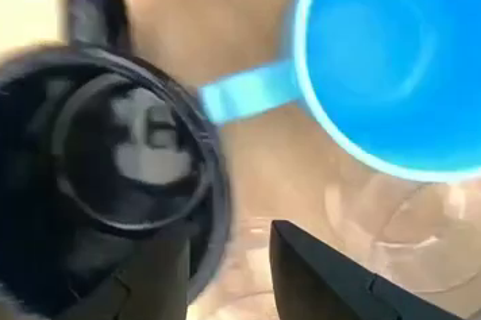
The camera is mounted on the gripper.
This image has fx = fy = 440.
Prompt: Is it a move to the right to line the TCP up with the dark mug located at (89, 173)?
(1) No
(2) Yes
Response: 1

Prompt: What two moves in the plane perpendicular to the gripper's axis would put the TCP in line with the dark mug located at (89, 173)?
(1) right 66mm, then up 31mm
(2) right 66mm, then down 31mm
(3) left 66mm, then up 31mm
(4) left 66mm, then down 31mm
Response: 4

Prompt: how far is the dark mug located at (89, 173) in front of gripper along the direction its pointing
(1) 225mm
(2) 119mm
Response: 2

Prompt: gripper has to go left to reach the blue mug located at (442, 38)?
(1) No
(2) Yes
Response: 1

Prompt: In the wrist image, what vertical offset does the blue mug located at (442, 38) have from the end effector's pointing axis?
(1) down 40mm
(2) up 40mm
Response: 2

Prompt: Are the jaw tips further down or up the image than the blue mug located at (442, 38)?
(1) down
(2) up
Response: 1

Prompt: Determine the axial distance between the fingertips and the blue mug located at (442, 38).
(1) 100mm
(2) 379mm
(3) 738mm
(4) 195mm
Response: 1

